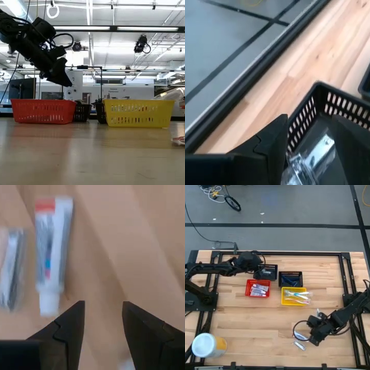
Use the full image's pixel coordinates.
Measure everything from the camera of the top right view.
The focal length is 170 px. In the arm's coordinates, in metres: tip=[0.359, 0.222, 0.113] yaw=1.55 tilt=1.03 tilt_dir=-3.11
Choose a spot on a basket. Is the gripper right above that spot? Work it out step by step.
Basket: at (351, 111)
Going straight down, the gripper lands at: (313, 170)
Error right in the image ≈ 0.052 m
Error up in the image ≈ 0.063 m
Image right, in the arm's axes = (cos(yaw), sin(yaw)) = (cos(1.55), sin(1.55)) = (0.021, 1.000)
Image up, in the arm's axes = (-sin(yaw), cos(yaw)) = (-1.000, 0.021)
Move = error right * image right + error up * image up = 0.052 * (0.021, 1.000) + 0.063 * (-1.000, 0.021) = (-0.062, 0.053) m
New position = tip + move = (0.359, 0.222) + (-0.062, 0.053) = (0.297, 0.275) m
Distance to move = sqrt((-0.062)^2 + 0.053^2) = 0.082 m
Lined up (within 0.02 m)? 0.082 >= 0.02, so no
